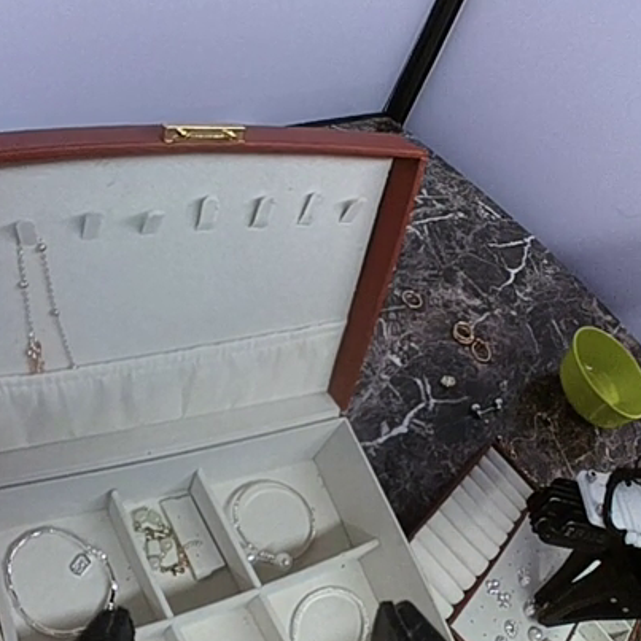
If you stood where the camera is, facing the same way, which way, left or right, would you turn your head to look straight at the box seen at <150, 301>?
Left
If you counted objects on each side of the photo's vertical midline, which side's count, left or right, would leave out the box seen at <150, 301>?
Right
